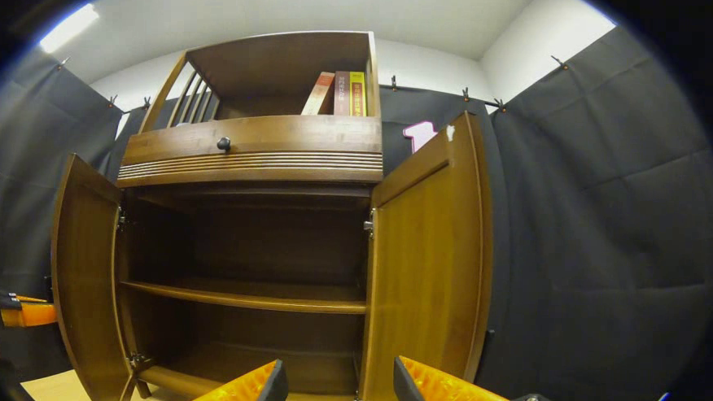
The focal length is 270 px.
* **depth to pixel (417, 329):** 231 mm.
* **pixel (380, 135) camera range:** 490 mm.
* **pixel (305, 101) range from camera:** 962 mm.
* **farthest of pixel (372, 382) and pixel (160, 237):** Pixel (160, 237).
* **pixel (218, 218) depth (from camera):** 808 mm.
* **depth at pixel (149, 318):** 471 mm.
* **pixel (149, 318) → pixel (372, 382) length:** 616 mm.
